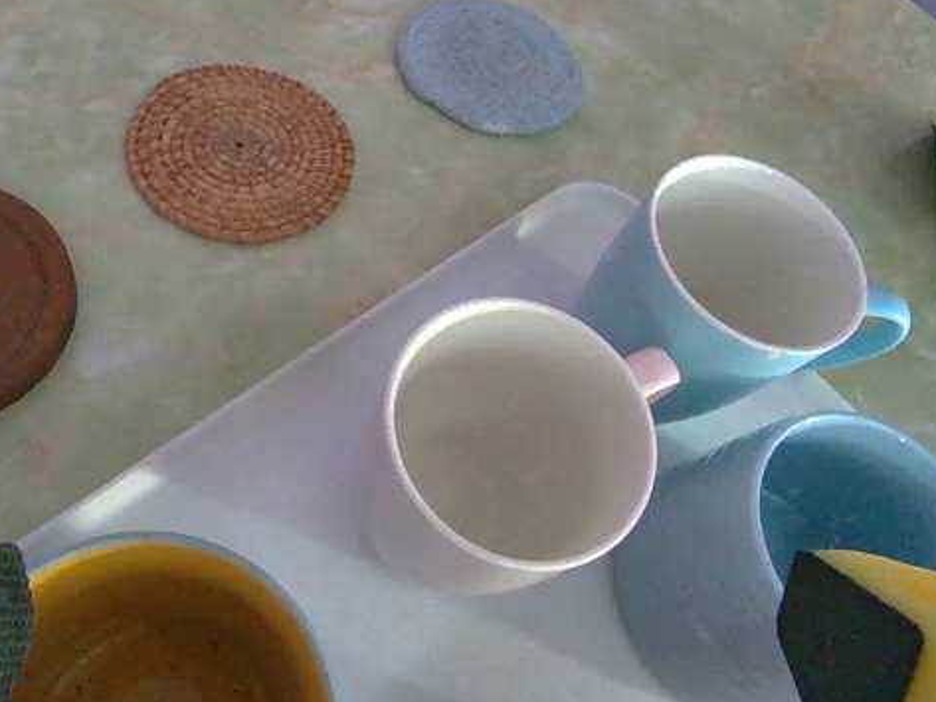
> To reach the white tray at x=521, y=681, which way would the yellow-lined cup at x=175, y=661 need to slide across the image, right or left?
right
> For the gripper to move toward the yellow-lined cup at x=175, y=661, is the correct image-space direction up or down?
down
